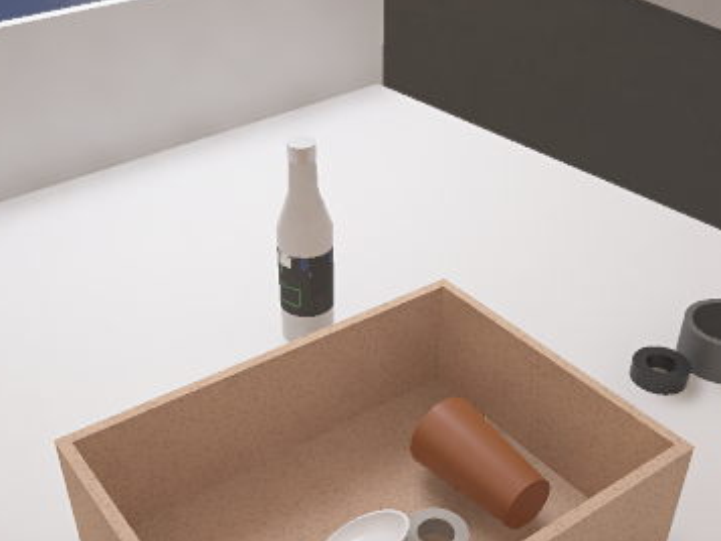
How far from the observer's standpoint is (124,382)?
37.63 inches

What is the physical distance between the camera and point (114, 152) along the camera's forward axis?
54.43 inches

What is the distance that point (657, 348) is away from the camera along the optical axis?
977 millimetres

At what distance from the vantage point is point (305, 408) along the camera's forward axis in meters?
0.853

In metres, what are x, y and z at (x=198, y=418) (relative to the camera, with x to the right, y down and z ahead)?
(-0.139, 0.128, 0.776)

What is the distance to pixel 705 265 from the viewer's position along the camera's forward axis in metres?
1.157

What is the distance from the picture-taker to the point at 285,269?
96.5cm

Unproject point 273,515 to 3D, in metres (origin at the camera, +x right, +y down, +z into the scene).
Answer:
(-0.077, 0.218, 0.794)

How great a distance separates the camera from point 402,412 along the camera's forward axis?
91.1 cm

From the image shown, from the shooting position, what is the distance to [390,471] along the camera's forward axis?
0.841 metres

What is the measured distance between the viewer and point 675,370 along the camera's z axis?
945 mm

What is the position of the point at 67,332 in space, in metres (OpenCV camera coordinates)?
(-0.332, 0.071, 1.032)
